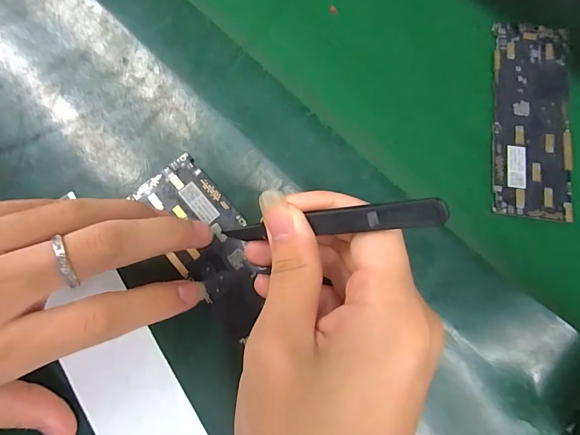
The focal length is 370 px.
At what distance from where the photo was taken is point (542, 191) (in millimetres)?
215

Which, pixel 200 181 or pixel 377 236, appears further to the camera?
pixel 200 181

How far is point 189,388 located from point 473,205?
0.601ft

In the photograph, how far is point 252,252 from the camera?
18.8 centimetres

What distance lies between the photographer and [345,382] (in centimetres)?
12.0

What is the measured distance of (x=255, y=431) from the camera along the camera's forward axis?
129 millimetres

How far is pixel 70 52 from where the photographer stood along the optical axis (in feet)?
0.808

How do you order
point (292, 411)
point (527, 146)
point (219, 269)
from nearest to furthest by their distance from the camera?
point (292, 411)
point (219, 269)
point (527, 146)

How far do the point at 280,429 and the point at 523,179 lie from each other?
189 millimetres

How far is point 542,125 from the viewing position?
0.222 metres

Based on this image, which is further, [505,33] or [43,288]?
[505,33]

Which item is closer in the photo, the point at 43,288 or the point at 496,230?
the point at 43,288

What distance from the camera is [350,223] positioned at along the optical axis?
5.83 inches

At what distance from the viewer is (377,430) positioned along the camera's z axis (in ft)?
0.405

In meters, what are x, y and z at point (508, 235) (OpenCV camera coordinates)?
(0.120, 0.009, 0.207)

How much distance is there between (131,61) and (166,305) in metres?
0.177

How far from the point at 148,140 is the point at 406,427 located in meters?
0.251

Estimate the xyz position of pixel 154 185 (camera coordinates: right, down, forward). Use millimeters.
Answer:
(-77, -18, 203)

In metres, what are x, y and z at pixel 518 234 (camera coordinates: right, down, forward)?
(0.126, 0.009, 0.208)

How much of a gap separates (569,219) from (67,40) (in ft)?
1.099

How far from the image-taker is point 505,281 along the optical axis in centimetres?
19.9

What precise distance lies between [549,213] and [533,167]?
0.092 ft

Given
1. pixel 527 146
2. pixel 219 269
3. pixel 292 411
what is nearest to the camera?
pixel 292 411
